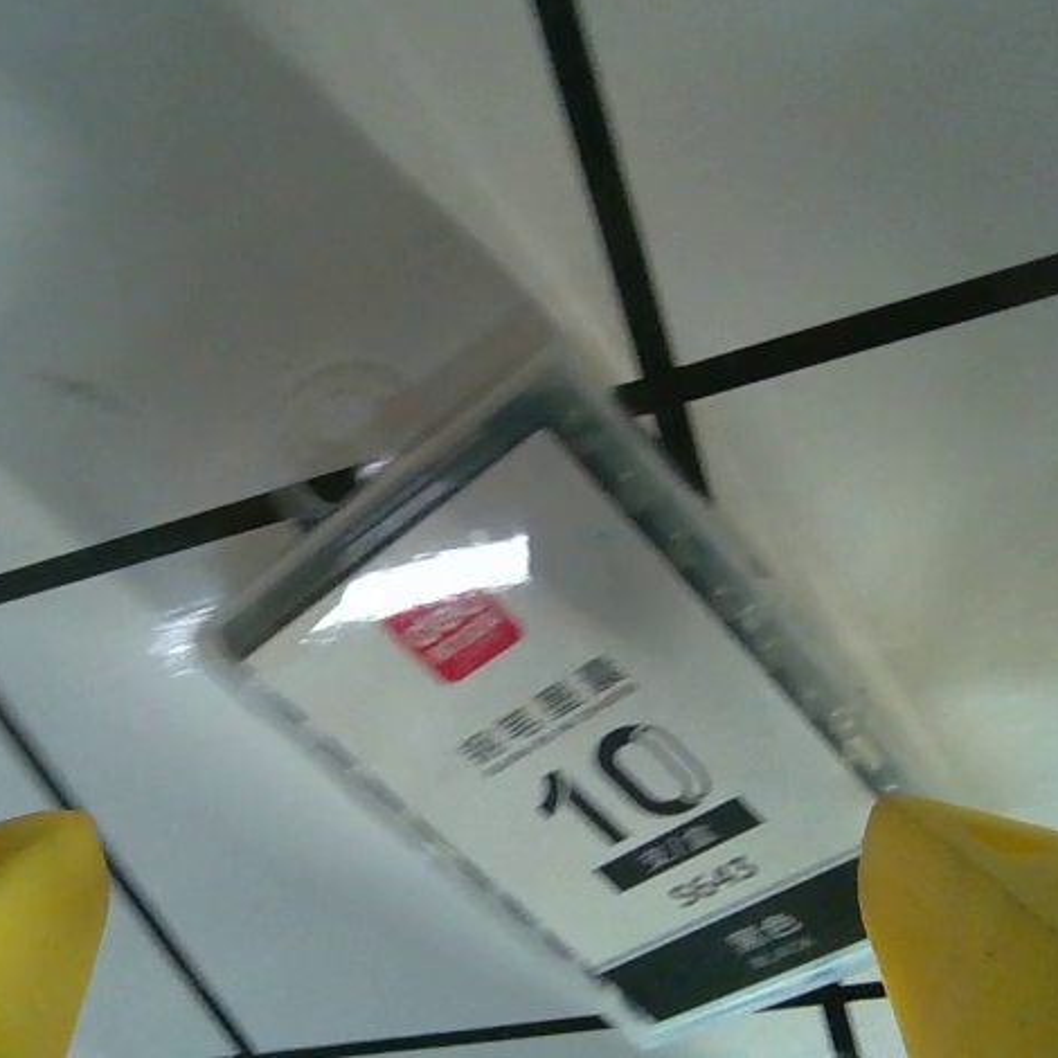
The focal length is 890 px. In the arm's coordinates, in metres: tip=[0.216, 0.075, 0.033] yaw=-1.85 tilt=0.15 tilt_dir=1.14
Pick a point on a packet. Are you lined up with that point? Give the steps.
Packet: at (570, 743)
Where the gripper would land: (489, 777)
Gap right in the image ≈ 0.009 m
Gap up in the image ≈ 0.007 m
Image right, in the arm's axes = (cos(yaw), sin(yaw)) = (cos(-1.85), sin(-1.85)) = (-0.276, -0.961)
Image up, in the arm's axes = (-sin(yaw), cos(yaw)) = (0.961, -0.276)
Move = gap right × image right + gap up × image up = 0.009 × (-0.276, -0.961) + 0.007 × (0.961, -0.276) = (0.004, -0.011) m
Target = tip + move = (0.216, 0.075) + (0.004, -0.011) = (0.220, 0.064) m
Distance to move = √(0.004² + (-0.011)²) = 0.012 m
Lined up (within 0.02 m)? 0.012 < 0.02, so yes
